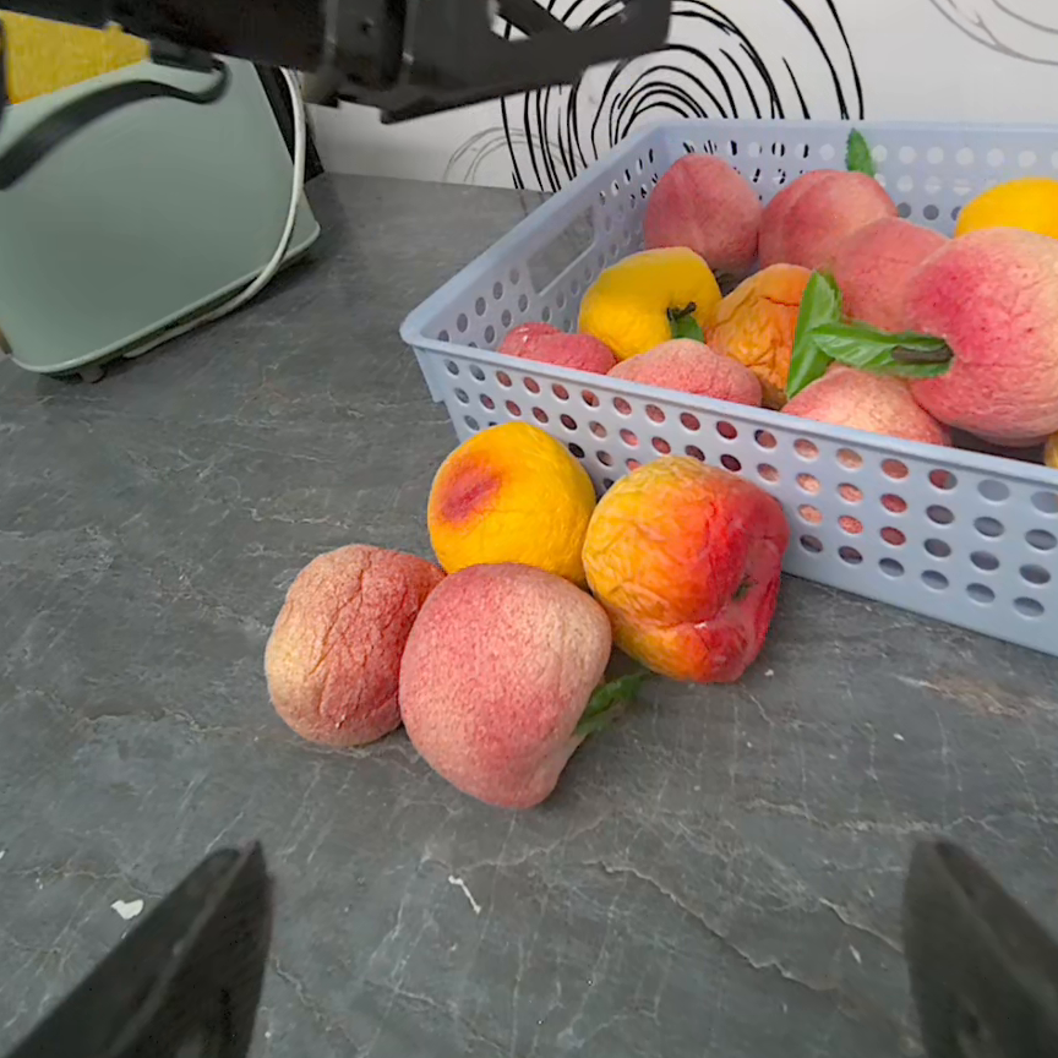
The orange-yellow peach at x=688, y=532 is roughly seven centimetres across.
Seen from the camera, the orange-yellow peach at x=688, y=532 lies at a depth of twenty-seven centimetres.
